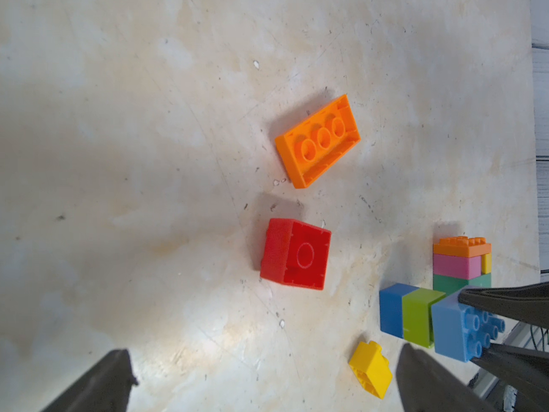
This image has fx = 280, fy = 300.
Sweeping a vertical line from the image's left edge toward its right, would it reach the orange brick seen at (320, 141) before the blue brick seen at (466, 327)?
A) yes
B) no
A
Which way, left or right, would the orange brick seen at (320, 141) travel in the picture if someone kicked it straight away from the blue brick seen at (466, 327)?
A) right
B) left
B
